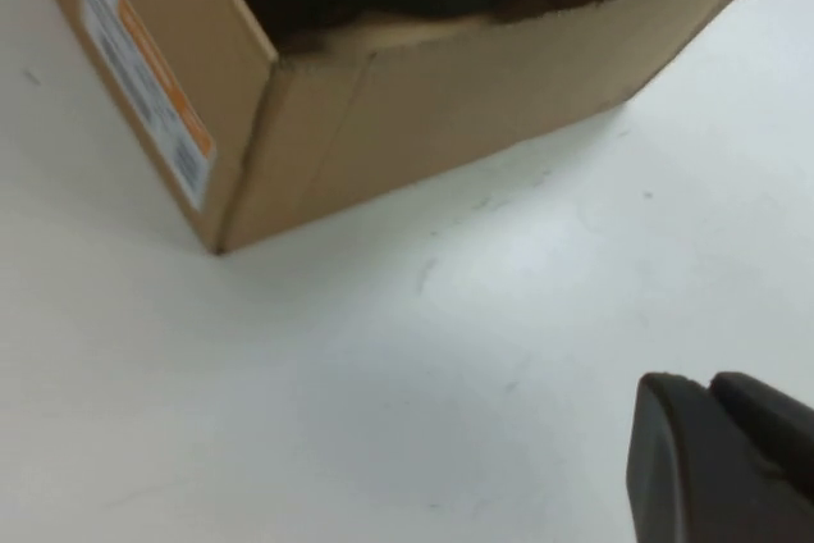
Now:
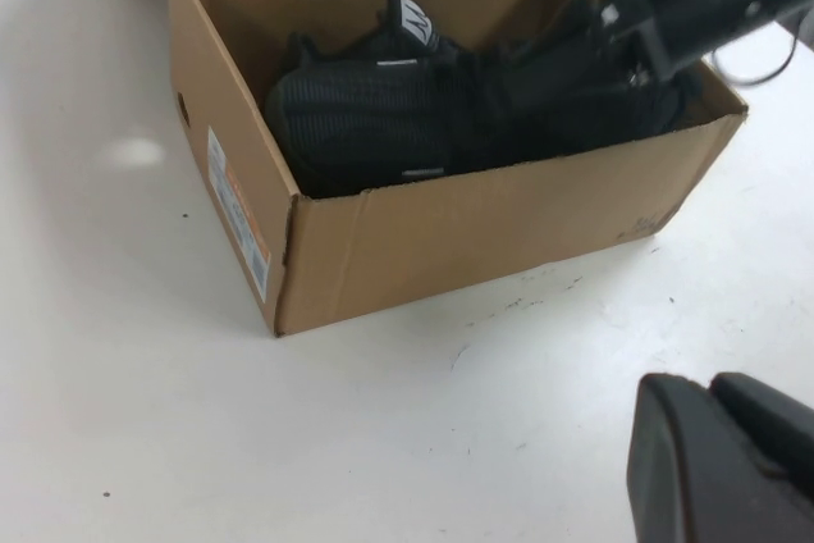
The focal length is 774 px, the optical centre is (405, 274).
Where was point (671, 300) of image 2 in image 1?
[646, 194]
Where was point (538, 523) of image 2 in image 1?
[532, 480]
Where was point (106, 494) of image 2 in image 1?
out of view
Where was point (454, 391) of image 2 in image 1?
[422, 320]
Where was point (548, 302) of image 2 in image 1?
[518, 201]
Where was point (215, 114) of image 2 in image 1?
out of view
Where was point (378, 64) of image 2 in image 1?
out of view
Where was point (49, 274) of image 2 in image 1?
out of view
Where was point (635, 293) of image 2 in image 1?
[609, 187]
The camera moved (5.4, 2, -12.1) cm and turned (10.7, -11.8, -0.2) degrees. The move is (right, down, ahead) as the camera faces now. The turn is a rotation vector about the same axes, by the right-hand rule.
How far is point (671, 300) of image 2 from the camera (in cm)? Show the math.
Same point in image 1: (646, 194)
Lens distortion: small
Corrected for the turn = (646, 194) rotated by (-10.7, 11.8, 0.2) degrees = (835, 340)
Shift in x = 835 - 671 = 164 px
Pixels from centre = 835 - 405 = 430 px
Depth = (focal length * move right - pixels from centre * move ahead) / shift = (774 * 5.4 - 430 * (-12.1)) / 164 = (4179.6 - (-5203)) / 164 = 9382.6 / 164 = 57.2 cm
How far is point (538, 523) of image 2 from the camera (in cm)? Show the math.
Same point in image 1: (532, 480)
Lens distortion: small
Corrected for the turn = (532, 480) rotated by (-10.7, 11.8, 0.2) degrees = (720, 665)
Shift in x = 720 - 538 = 182 px
Pixels from centre = 720 - 405 = 315 px
Depth = (focal length * move right - pixels from centre * move ahead) / shift = (774 * 5.4 - 315 * (-12.1)) / 182 = (4179.6 - (-3811.5)) / 182 = 7991.1 / 182 = 43.9 cm
